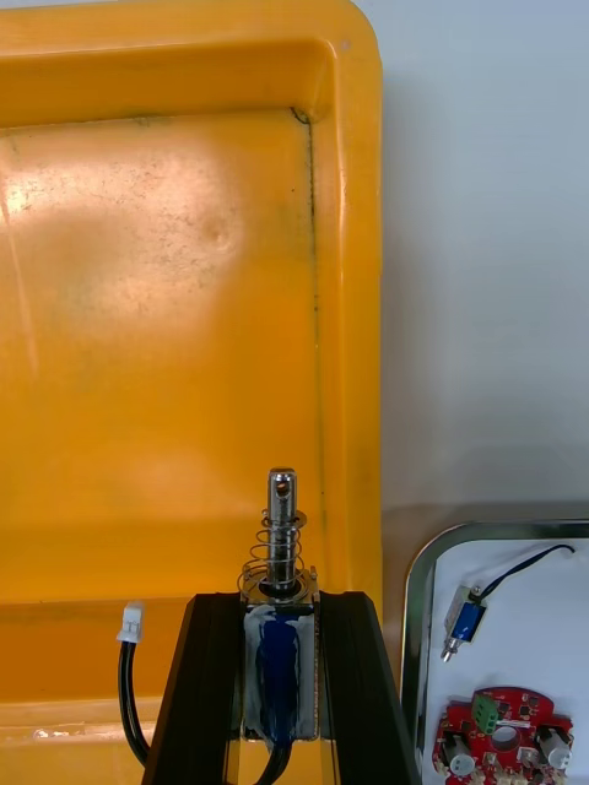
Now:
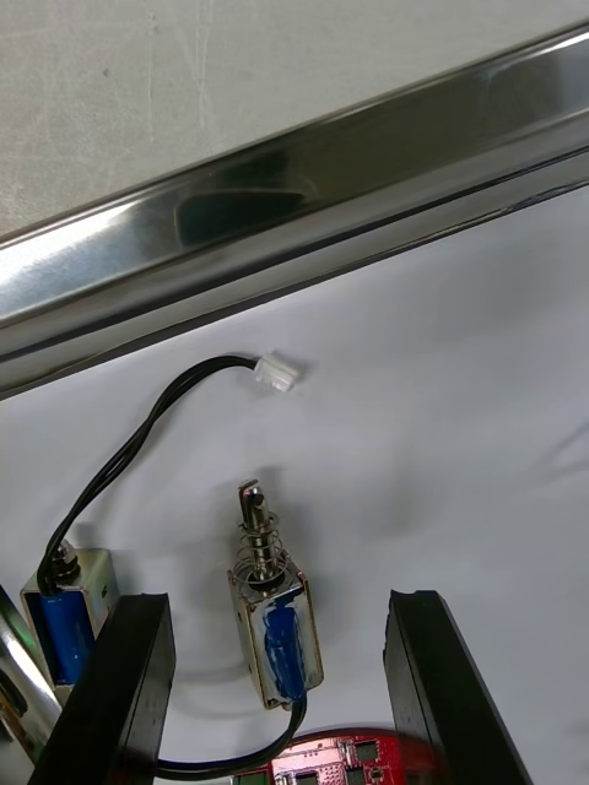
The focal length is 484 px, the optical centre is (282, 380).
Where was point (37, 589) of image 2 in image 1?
[468, 601]
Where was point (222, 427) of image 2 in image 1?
[545, 562]
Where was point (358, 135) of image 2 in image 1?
out of view
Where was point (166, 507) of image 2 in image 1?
[510, 583]
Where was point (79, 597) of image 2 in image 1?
[481, 609]
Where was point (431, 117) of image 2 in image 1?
out of view
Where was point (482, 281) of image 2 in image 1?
out of view
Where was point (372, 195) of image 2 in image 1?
out of view
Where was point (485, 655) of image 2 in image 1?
out of view
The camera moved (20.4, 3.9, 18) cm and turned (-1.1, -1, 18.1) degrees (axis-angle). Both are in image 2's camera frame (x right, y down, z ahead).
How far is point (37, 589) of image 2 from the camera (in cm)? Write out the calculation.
Same point in image 1: (468, 601)
Lens distortion: small
Corrected for the turn = (468, 601) rotated by (1.1, 1, -18.1) degrees = (534, 522)
Disparity in x = 534 - 37 = 497 px
Pixels from centre = 534 - 282 = 252 px
Depth = (focal length * move right - pixels from centre * move ahead) / disparity = (484 * 20.4 - 252 * 18) / 497 = (9873.6 - 4536) / 497 = 5337.6 / 497 = 10.7 cm
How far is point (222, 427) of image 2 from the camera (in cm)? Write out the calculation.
Same point in image 1: (545, 562)
Lens distortion: small
Corrected for the turn = (545, 562) rotated by (1.1, 1, -18.1) degrees = (597, 461)
Disparity in x = 597 - 222 = 375 px
Pixels from centre = 597 - 282 = 315 px
Depth = (focal length * move right - pixels from centre * move ahead) / disparity = (484 * 20.4 - 315 * 18) / 375 = (9873.6 - 5670) / 375 = 4203.6 / 375 = 11.2 cm
